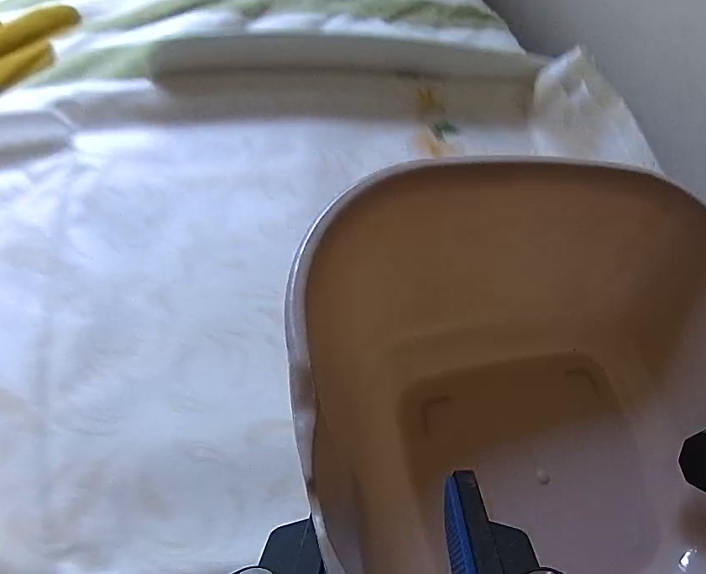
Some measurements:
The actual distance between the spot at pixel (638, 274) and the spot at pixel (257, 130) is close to 0.226 meters.
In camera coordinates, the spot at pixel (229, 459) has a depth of 0.203 meters.
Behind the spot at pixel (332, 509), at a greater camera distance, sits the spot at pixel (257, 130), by 0.212 meters.
